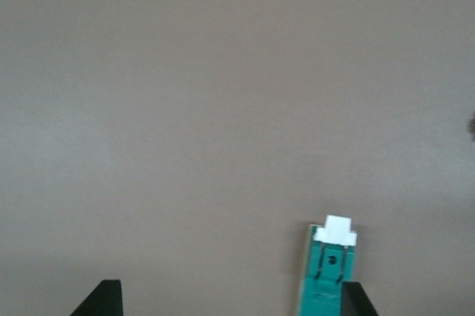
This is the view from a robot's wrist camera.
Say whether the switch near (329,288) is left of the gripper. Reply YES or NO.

NO.

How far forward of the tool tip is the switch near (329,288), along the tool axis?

Close to 20.6 cm.

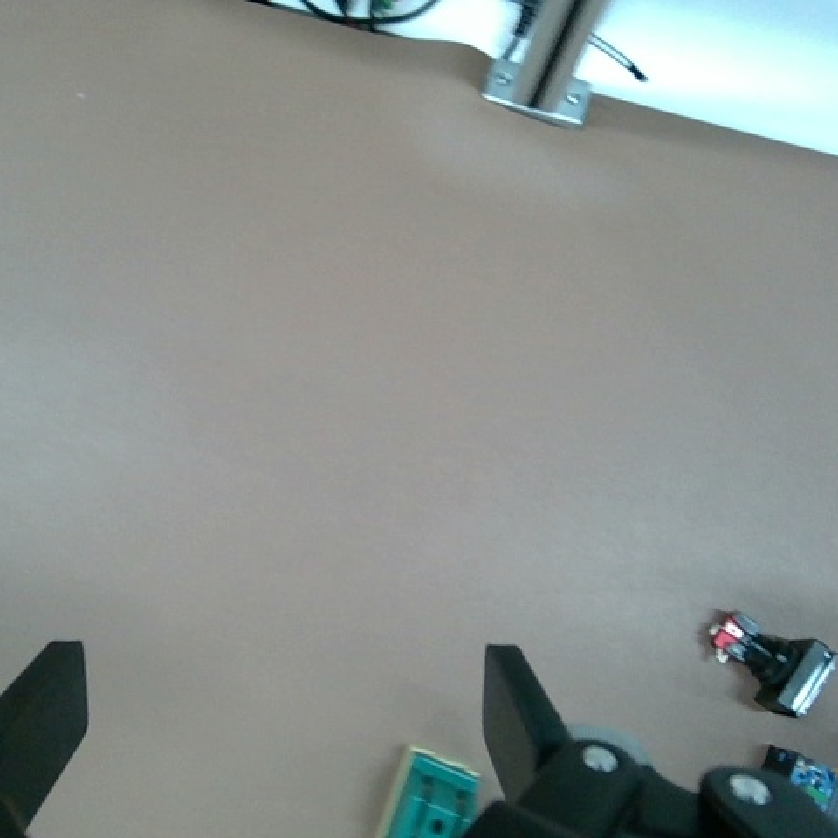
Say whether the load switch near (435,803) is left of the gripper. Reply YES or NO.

NO.

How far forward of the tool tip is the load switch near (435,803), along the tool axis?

Close to 21.7 cm.

